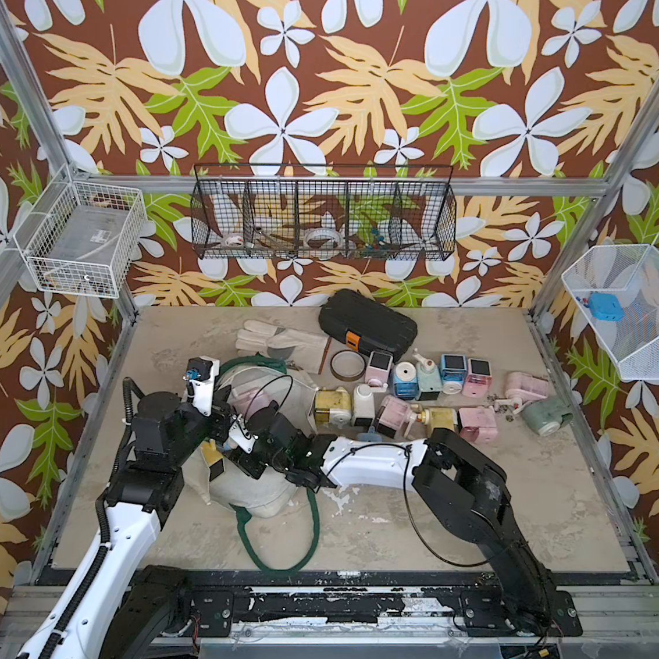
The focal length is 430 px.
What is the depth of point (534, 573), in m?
0.624
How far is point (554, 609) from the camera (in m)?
0.759
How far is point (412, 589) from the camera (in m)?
0.788
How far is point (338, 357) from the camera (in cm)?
112.1
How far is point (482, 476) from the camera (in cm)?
55.0
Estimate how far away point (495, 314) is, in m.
1.247
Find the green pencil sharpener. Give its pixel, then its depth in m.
(429, 389), 1.000 m
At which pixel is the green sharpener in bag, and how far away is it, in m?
(546, 415), 0.961 m
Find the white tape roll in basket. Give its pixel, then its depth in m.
(319, 237), 1.004 m
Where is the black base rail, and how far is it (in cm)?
(281, 602), 77.4 cm
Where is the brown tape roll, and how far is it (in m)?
(346, 365), 1.111 m
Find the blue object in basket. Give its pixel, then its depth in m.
(602, 306), 0.876 m
